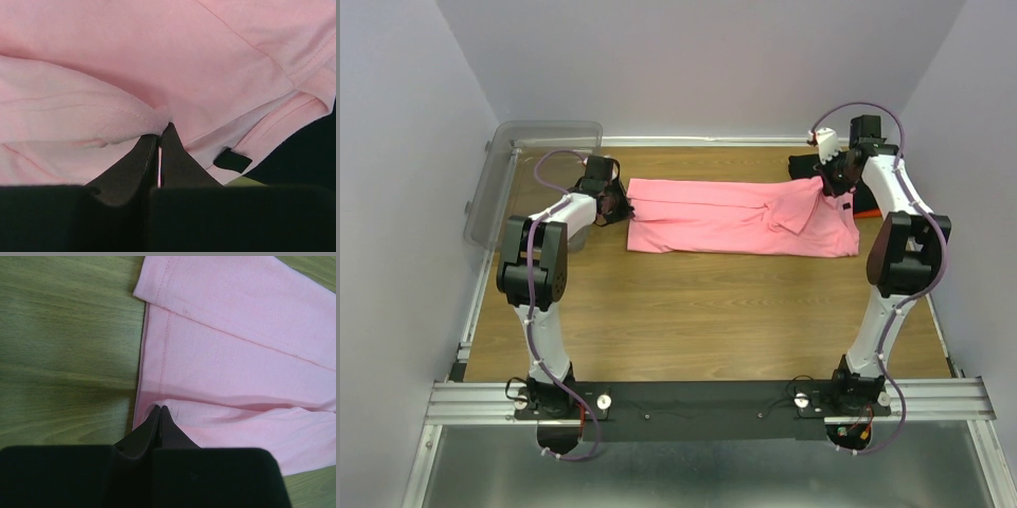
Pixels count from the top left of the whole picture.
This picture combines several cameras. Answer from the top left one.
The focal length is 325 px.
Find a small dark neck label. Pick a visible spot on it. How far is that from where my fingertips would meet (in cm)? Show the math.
Where the fingertips would meet: pixel (161, 130), depth ≈ 14.9 cm
Small dark neck label: pixel (233, 160), depth ≈ 21.1 cm
Ahead = object depth - fingertip depth = 21.1 - 14.9 = 6.2 cm
Right of the fingertips ≈ 4.5 cm
Down from the fingertips ≈ 2.8 cm
Total distance = √(ahead² + right² + down²) = √(6.2² + 4.5² + 2.8²) = 8.2 cm
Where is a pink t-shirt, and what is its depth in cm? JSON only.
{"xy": [74, 37], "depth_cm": 20.0}
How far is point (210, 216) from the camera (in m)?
0.032
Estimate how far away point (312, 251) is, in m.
0.030
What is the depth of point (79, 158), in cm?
21.6
